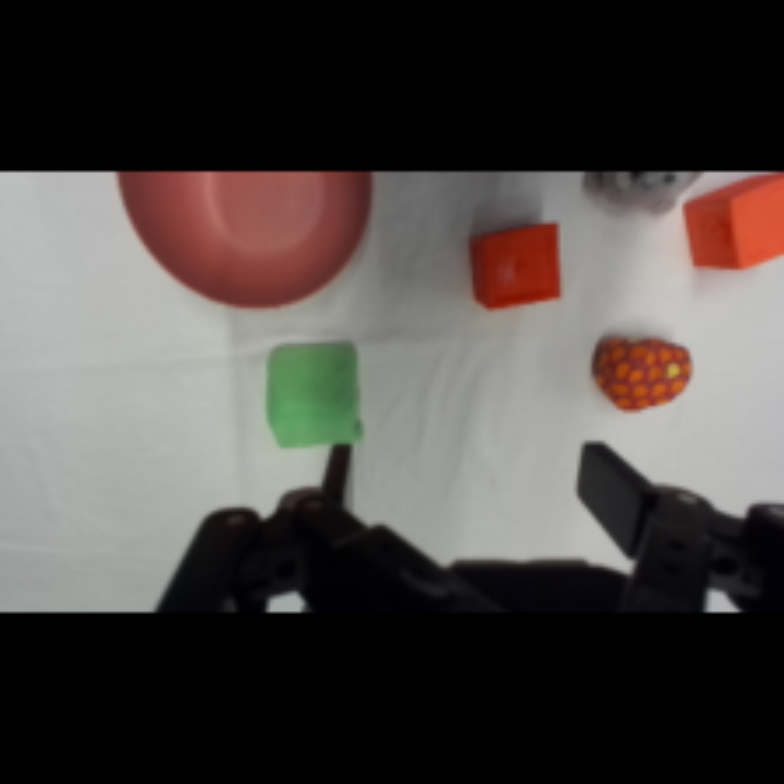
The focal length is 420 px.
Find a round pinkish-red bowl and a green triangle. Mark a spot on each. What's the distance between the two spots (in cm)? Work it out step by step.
Round pinkish-red bowl: at (246, 232), depth ~ 35.5 cm
Green triangle: at (313, 393), depth ~ 36.1 cm
Difference in the image plane ~ 14.6 cm
Depth difference = 36.1 - 35.5 = 0.6 cm
Distance = sqrt(difference in the image plane**2 + depth difference**2) = sqrt(14.6**2 + 0.6**2) = 14.6 cm
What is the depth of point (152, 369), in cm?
39.3
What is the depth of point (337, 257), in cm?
32.6
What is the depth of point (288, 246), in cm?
35.9
